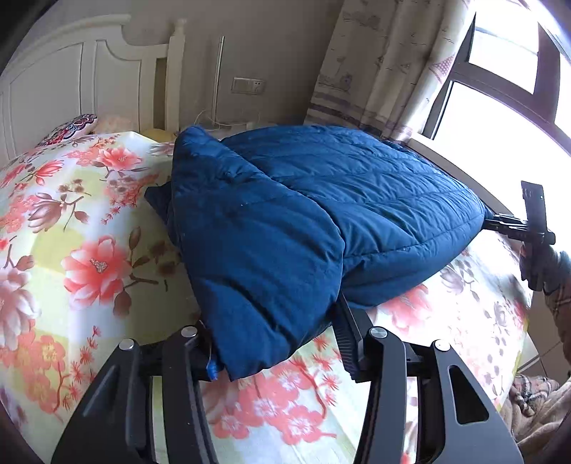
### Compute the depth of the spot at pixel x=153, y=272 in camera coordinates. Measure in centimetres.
Looks like 16.0 cm.

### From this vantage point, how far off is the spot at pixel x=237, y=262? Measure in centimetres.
9.5 cm, roughly.

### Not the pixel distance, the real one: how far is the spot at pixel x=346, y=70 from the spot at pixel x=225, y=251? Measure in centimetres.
That's roughly 101.9 cm.

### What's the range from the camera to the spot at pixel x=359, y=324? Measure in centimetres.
Close to 8.3 cm.

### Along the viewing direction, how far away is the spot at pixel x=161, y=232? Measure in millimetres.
Depth: 194 mm.

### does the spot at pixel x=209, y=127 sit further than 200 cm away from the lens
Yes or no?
no

